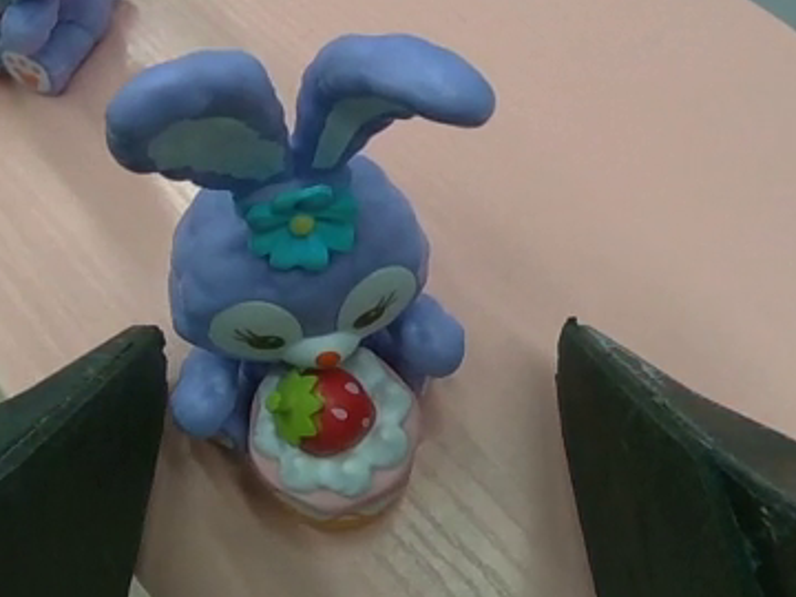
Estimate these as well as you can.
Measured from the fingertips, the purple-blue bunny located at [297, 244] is 1.8 inches away.
